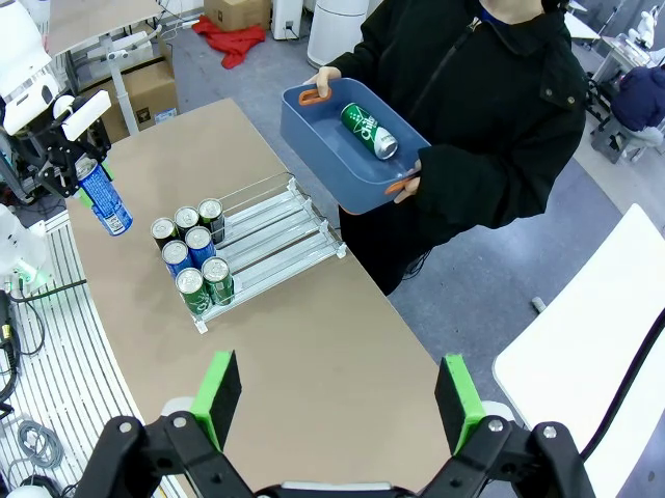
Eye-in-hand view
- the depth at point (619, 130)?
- 2.62 m.
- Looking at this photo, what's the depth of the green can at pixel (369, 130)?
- 0.72 m.
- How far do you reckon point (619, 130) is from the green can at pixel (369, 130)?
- 3.40 m.
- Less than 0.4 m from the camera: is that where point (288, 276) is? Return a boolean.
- False
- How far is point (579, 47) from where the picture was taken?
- 4.19 m.
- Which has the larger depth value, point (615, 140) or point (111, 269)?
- Point (615, 140).
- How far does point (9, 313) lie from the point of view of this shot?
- 0.79 m.
